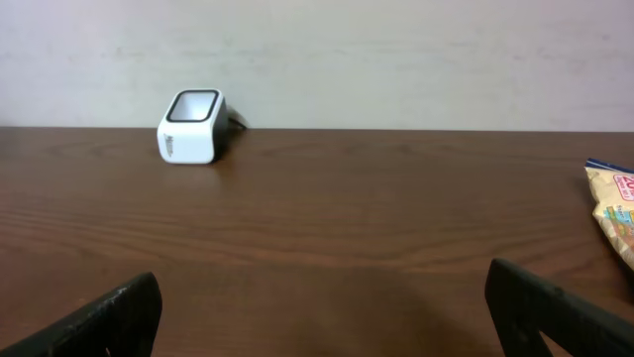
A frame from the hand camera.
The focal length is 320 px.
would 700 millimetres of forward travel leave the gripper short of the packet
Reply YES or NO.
NO

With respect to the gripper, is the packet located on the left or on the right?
right

